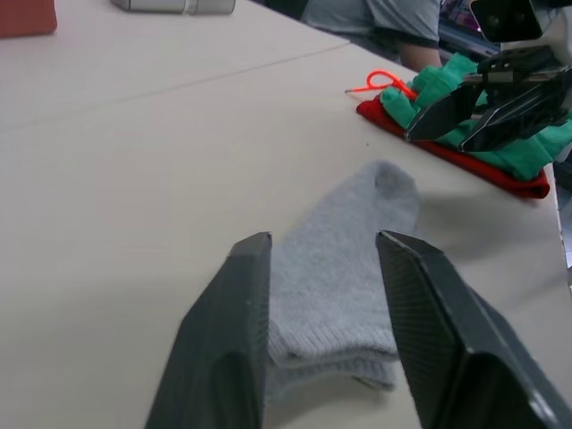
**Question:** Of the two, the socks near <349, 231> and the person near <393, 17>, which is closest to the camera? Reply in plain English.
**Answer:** Looks like the socks.

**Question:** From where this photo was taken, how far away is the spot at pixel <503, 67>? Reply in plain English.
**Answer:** Close to 26.7cm.

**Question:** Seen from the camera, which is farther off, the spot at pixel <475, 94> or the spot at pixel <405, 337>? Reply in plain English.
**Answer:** The spot at pixel <475, 94> is farther.

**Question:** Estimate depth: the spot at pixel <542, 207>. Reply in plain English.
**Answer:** 38.0cm from the camera.

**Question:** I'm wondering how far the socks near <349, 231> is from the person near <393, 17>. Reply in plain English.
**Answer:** That's roughly 89.5cm.

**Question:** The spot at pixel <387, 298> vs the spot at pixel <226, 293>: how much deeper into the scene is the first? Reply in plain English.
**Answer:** That's about 2.5cm.

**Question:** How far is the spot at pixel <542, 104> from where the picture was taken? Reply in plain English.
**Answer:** Approximately 24.6cm.

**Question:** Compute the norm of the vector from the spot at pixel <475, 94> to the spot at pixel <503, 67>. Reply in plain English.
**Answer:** Roughly 2.6cm in a straight line.

